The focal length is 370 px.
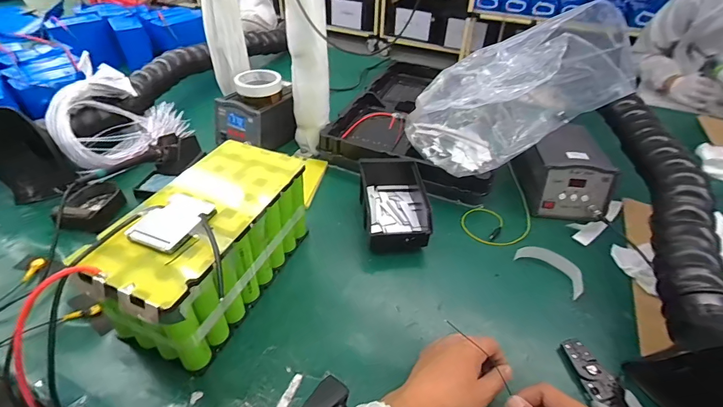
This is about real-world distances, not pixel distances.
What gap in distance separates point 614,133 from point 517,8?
138.7 cm

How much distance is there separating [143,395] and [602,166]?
31.56 inches

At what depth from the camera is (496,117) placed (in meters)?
0.727

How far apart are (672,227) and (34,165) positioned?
3.497 feet

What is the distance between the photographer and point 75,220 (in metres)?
0.589

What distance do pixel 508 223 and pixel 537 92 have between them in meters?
0.288

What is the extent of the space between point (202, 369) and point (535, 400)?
37.2 centimetres

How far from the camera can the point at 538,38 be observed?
20.96 inches

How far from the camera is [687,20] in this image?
1171mm

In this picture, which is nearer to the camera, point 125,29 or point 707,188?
point 707,188

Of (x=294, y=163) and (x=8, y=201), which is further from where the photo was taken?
(x=8, y=201)

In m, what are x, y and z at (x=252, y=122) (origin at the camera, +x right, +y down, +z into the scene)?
(-0.215, -0.160, 0.732)

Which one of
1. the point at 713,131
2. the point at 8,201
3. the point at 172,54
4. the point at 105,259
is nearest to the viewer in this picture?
the point at 105,259

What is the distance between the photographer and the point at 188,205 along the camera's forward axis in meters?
0.439

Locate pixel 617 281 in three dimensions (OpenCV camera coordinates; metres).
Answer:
(0.401, 0.122, 0.577)

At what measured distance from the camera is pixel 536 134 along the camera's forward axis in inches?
27.43

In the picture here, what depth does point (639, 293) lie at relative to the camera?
567 millimetres

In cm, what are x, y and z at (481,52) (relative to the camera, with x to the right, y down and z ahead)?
(19.8, -24.8, 60.7)

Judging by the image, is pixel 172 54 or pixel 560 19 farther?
pixel 172 54

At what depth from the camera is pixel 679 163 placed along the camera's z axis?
0.607m

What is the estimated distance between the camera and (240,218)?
444 millimetres

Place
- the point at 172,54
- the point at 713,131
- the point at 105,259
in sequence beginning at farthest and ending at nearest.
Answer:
the point at 713,131
the point at 172,54
the point at 105,259

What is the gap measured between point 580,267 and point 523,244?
3.46 inches
